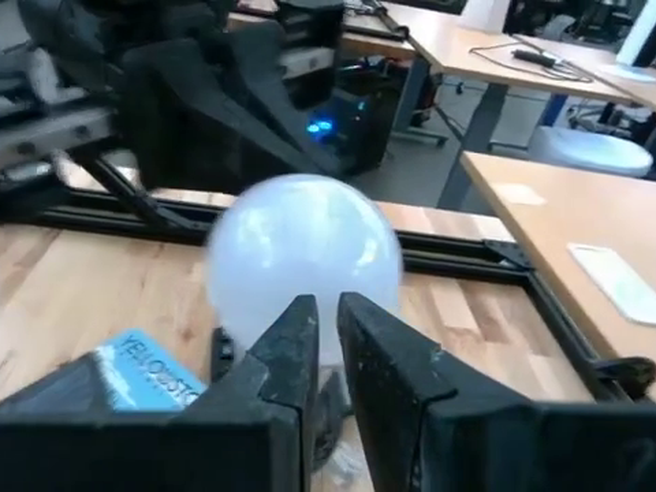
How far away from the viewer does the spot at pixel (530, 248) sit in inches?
28.9 inches

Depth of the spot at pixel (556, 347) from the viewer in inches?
21.0 inches

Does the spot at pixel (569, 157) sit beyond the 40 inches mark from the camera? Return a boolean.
true

